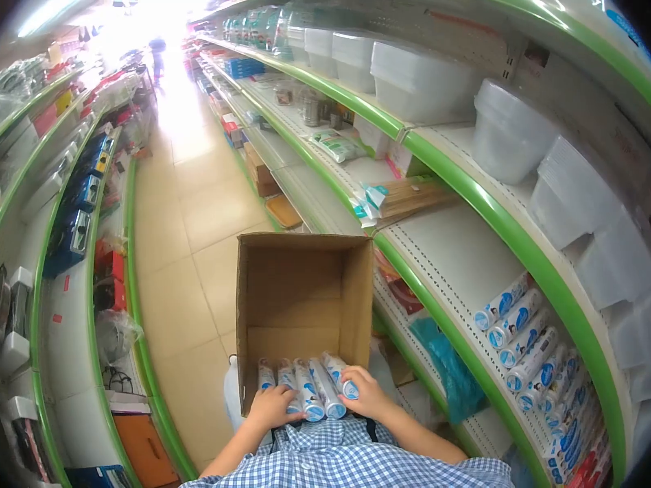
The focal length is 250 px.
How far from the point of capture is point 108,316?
85.4 centimetres

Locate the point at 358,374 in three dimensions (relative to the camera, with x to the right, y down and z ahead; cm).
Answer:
(6.2, 24.0, 41.2)

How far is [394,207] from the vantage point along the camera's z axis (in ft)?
1.931

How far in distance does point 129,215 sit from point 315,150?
5.237 ft

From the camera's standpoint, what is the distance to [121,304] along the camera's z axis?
0.963m

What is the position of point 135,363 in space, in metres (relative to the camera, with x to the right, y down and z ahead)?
(-0.939, 0.586, 0.857)

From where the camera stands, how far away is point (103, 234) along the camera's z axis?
118.5 cm

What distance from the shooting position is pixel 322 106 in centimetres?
88.7

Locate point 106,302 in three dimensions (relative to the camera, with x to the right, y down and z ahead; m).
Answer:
(-1.166, 0.308, 0.921)

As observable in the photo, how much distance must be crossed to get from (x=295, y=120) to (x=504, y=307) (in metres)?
0.946

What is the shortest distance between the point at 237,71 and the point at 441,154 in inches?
60.07

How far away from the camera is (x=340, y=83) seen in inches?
18.79

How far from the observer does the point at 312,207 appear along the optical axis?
3.277 feet

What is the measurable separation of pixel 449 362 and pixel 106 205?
2271 millimetres

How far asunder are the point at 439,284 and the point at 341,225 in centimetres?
49.6

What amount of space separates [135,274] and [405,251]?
1587 mm

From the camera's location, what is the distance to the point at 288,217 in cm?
138.8

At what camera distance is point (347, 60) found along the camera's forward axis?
41.5 centimetres
